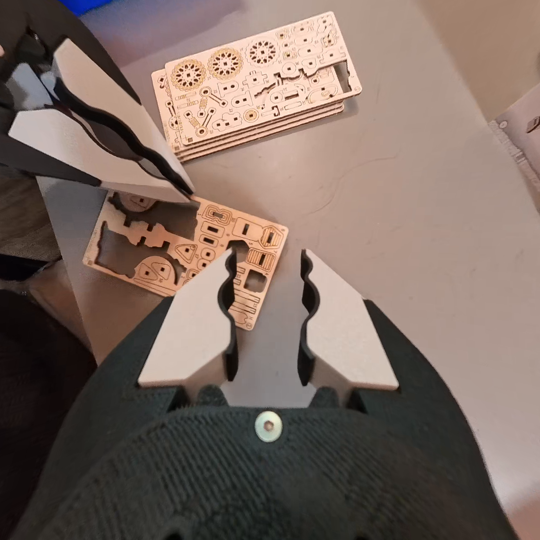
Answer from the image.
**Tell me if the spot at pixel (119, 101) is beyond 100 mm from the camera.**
Yes

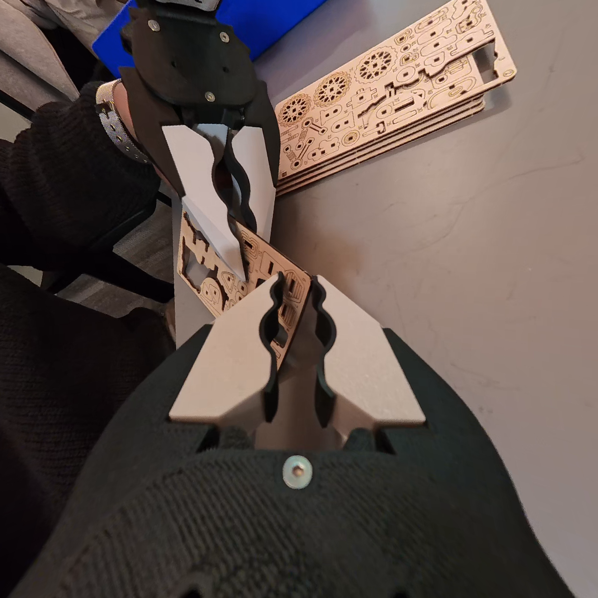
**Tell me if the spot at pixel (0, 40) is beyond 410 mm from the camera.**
Yes

